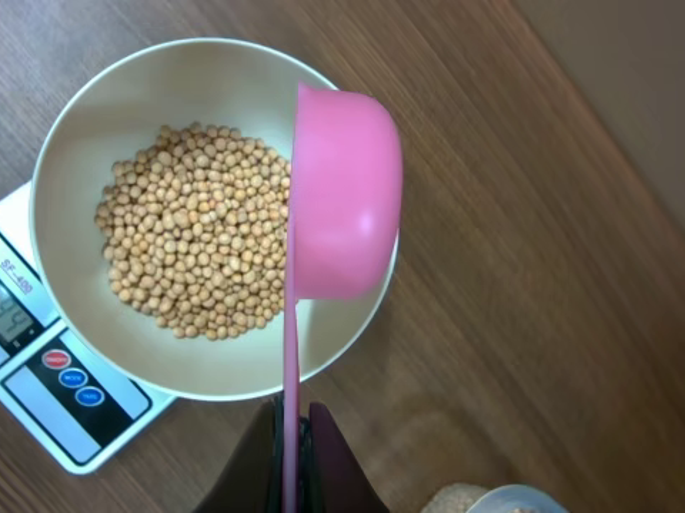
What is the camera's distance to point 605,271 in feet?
1.362

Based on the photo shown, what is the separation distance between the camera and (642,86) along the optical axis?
1.288 feet

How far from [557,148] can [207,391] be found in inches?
13.91

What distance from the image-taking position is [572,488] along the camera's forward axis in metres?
0.381

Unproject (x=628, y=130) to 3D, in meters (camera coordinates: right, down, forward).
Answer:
(0.246, -0.110, 0.426)

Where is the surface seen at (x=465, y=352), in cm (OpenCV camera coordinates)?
(9.2, 7.3, 36.1)

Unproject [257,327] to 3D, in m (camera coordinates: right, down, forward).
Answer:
(-0.049, 0.041, 0.264)

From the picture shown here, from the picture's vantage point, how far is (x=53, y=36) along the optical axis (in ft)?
0.917

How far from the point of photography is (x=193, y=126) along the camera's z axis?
258mm

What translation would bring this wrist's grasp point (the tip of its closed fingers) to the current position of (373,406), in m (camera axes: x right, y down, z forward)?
(0.031, 0.072, 0.236)

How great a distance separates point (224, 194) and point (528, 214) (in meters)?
0.255

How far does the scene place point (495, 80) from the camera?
397mm

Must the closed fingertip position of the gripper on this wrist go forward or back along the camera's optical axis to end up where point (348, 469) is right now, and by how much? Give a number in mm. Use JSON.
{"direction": "back", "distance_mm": 28}

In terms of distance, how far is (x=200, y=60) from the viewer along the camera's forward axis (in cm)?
22.0

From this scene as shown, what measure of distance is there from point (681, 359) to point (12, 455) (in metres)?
0.520

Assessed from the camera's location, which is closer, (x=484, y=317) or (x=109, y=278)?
(x=109, y=278)

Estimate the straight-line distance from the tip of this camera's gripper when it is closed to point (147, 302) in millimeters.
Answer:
178

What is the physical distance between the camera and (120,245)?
241 millimetres

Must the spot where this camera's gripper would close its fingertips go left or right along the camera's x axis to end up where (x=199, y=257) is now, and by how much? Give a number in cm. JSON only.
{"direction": "left", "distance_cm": 6.9}

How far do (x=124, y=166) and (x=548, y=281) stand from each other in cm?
33.0

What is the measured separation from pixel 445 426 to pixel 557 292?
0.475ft

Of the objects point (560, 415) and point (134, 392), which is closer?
point (134, 392)

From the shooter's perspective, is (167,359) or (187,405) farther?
(187,405)

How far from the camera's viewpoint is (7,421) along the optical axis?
0.821ft

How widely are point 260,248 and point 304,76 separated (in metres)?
0.098

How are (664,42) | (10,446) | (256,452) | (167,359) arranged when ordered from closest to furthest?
1. (256,452)
2. (167,359)
3. (10,446)
4. (664,42)

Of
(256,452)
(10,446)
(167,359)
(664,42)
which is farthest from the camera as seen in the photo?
(664,42)
